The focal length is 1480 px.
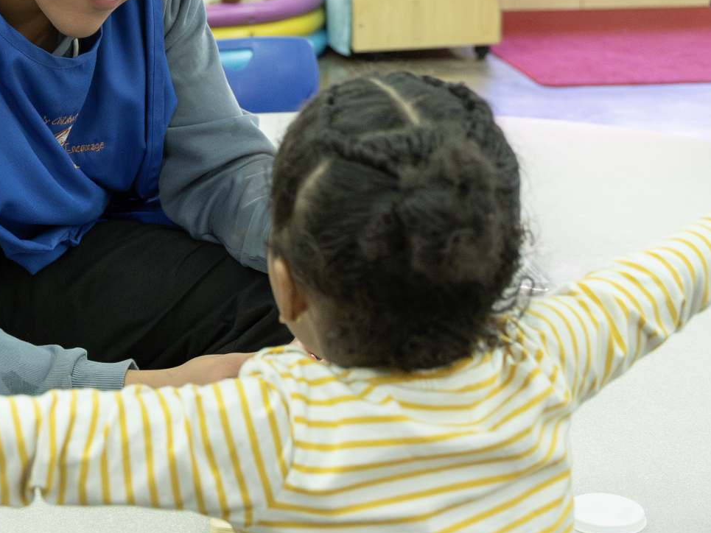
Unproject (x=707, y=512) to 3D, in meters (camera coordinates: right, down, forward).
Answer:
(0.28, 0.20, 1.25)

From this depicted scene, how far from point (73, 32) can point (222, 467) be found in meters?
0.68

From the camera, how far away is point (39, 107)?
1.51 meters

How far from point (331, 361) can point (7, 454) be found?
0.74ft

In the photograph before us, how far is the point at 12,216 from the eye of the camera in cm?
152

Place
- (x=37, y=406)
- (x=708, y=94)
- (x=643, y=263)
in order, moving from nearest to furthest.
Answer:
(x=37, y=406) < (x=643, y=263) < (x=708, y=94)

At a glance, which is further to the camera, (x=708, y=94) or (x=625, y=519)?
(x=708, y=94)

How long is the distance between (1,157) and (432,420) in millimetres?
688

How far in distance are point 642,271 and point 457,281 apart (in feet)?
0.79

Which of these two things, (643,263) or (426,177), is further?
(643,263)

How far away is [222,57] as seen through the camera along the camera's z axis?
9.16 feet

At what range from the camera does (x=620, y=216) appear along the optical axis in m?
2.01

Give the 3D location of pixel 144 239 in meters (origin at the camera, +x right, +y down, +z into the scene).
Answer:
(-0.24, -0.03, 1.68)

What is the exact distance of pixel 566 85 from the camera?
601cm

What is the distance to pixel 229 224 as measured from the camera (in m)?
1.69

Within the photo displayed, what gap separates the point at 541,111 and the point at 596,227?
3.61 m

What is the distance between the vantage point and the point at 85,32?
1.45 metres

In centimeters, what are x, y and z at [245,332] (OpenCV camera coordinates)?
(-12, 7, 161)

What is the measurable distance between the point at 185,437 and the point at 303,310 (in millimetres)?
132

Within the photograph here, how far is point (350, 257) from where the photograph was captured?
0.93m

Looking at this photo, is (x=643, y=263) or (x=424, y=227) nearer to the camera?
(x=424, y=227)

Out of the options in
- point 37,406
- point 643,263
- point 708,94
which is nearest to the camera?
point 37,406

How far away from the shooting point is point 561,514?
1.00 m
